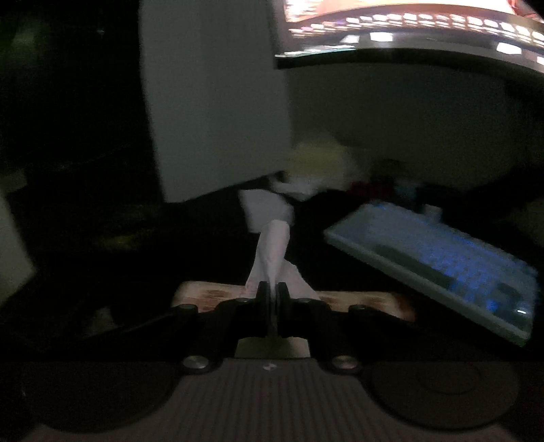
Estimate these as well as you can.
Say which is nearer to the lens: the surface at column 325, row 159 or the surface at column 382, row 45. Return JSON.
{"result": "surface at column 382, row 45"}

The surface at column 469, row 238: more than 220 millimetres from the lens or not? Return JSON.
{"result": true}

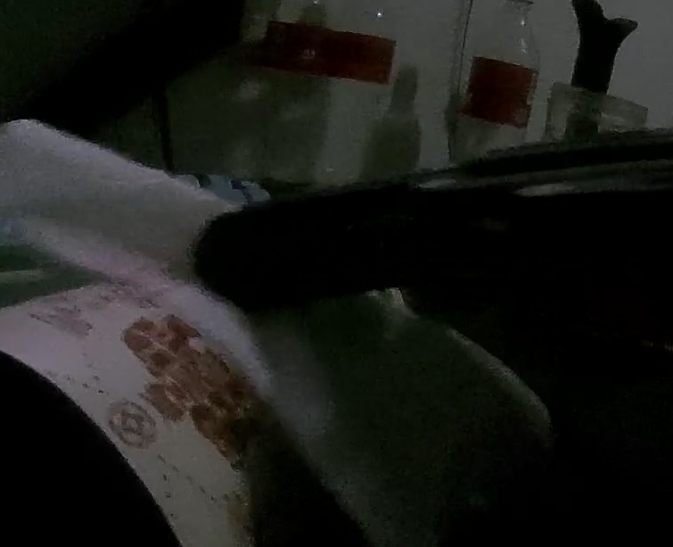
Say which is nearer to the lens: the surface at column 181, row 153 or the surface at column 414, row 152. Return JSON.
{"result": "surface at column 181, row 153"}

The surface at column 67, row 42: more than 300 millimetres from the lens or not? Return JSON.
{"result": true}

